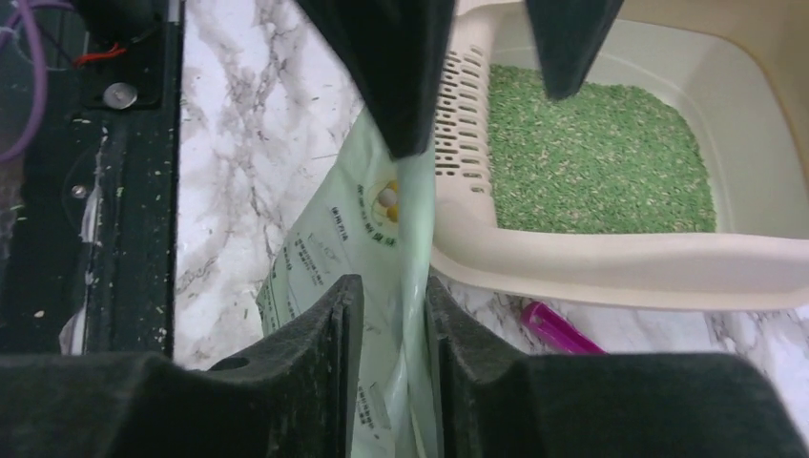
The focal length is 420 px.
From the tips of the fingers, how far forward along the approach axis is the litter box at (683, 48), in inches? ~12.9 in
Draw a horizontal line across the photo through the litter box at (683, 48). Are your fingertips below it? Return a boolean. True
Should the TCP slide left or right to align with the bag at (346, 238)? Left
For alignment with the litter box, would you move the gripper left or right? Right
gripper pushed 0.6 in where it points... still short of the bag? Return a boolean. True
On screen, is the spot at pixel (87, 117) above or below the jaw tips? Above
